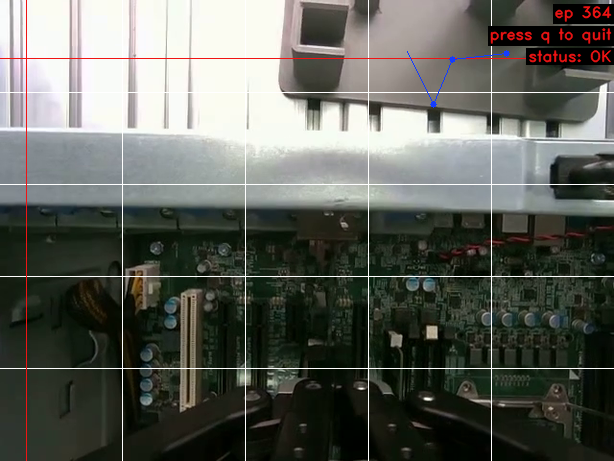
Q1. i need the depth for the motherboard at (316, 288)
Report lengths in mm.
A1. 232 mm

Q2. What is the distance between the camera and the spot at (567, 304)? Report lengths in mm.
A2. 232 mm

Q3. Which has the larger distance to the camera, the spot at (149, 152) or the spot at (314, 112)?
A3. the spot at (314, 112)

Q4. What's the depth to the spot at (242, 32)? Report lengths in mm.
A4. 247 mm

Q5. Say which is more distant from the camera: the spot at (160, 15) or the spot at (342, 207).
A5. the spot at (160, 15)

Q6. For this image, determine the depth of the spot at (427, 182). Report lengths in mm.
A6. 81 mm

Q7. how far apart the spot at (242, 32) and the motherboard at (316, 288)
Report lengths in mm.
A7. 174 mm

